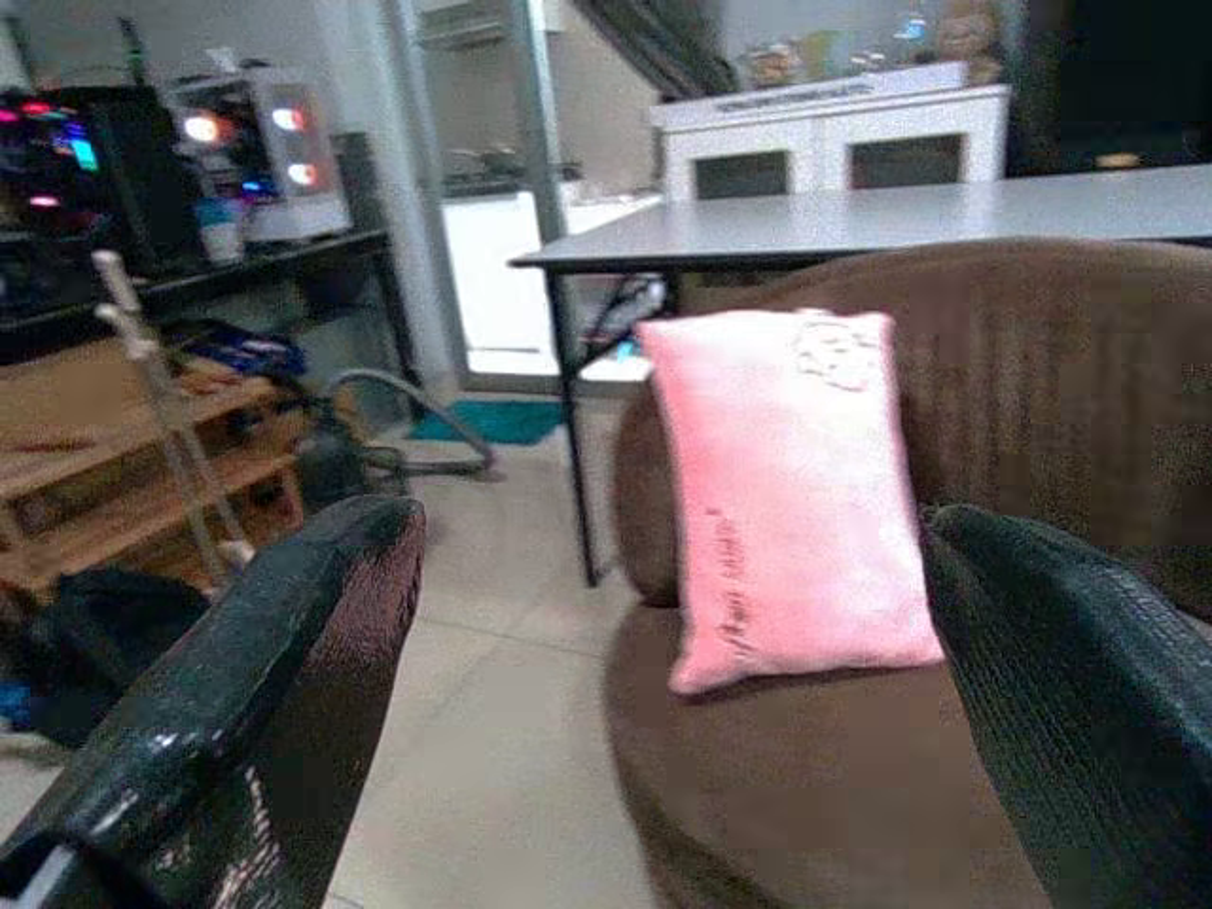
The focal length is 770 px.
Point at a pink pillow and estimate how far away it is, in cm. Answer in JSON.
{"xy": [788, 493], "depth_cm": 73.9}
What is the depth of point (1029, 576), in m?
0.078
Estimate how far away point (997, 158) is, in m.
1.515
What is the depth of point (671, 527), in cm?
85.1
